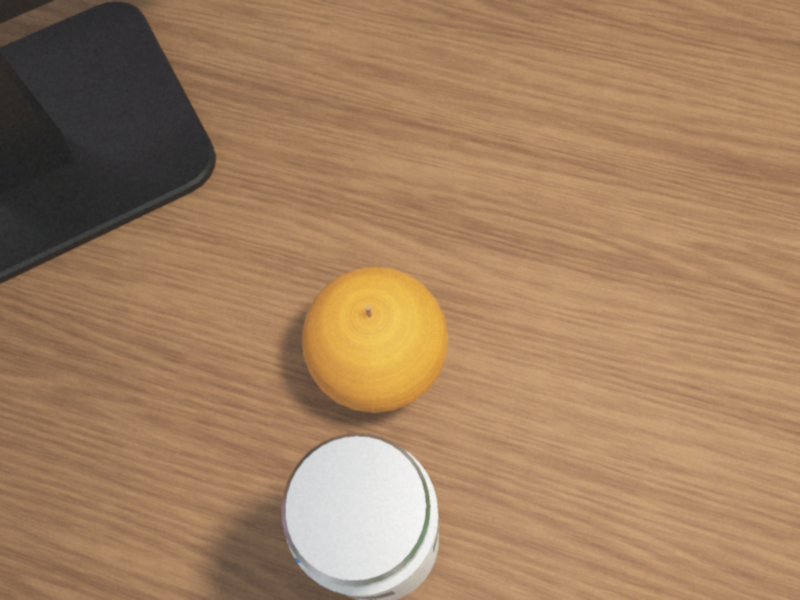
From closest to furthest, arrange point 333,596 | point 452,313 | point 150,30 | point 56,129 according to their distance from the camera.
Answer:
point 333,596, point 452,313, point 56,129, point 150,30

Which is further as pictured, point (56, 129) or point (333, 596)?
point (56, 129)

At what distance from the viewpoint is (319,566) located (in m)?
0.30

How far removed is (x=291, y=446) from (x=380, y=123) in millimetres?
217

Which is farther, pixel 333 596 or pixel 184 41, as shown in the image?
pixel 184 41

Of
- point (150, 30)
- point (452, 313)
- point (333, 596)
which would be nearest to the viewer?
point (333, 596)

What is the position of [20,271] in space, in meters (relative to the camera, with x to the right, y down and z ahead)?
(-0.232, -0.017, 0.486)

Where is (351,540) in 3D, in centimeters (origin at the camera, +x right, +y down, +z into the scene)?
(-1.8, 9.0, 29.9)

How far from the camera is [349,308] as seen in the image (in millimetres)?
395

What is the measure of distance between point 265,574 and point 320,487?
0.14 meters

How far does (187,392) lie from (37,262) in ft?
0.42

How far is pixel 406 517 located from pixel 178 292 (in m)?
0.24

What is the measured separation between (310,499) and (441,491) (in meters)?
0.14

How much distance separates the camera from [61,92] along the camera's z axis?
1.737 ft

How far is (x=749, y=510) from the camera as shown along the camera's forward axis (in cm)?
41.6

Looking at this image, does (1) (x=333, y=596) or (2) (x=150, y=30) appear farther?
(2) (x=150, y=30)

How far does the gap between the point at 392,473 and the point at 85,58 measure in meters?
0.39

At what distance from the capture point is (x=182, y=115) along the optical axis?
518 millimetres

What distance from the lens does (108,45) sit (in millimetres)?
543

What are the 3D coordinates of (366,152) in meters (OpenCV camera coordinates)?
(-0.022, -0.095, 0.512)

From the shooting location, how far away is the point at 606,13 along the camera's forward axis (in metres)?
0.55

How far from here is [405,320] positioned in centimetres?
39.3

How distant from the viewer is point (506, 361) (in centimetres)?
45.4
